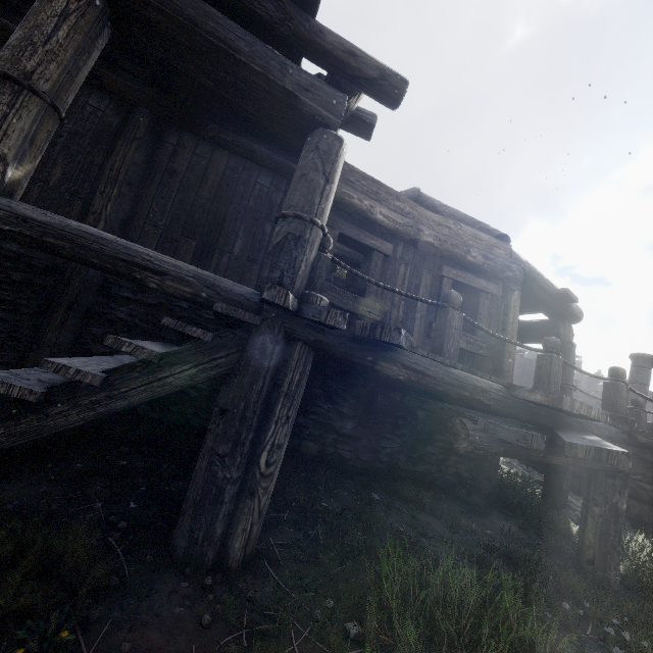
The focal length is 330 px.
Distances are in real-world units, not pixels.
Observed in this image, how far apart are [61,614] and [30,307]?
3683mm

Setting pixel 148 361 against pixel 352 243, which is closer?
pixel 148 361

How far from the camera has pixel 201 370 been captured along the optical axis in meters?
2.54

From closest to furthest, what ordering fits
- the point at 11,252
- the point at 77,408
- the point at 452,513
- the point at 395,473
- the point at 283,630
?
the point at 283,630 < the point at 77,408 < the point at 11,252 < the point at 452,513 < the point at 395,473

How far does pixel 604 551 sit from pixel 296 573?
13.3 feet

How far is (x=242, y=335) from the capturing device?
2660mm

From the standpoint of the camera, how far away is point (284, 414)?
269 cm

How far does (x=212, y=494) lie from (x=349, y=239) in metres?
4.49

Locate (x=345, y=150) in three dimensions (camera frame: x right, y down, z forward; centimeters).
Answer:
(19, -179, 333)

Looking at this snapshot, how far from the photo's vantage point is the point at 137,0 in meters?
2.63

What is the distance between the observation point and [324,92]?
315 cm

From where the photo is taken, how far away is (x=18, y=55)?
2311mm

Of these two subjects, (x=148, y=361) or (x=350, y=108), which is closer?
(x=148, y=361)

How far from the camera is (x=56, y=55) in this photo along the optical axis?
2422mm

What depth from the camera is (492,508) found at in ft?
18.4

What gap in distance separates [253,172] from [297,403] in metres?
3.98

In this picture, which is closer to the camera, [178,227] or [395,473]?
[178,227]

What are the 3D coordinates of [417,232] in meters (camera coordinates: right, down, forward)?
(1.67, -1.73, 5.97)

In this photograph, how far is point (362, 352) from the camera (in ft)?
9.63

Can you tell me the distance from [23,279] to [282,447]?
398 cm

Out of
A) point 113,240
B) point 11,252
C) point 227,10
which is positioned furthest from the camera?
point 11,252

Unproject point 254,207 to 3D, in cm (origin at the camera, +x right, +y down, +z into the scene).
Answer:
(-113, -186, 512)

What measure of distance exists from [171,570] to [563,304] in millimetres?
8376
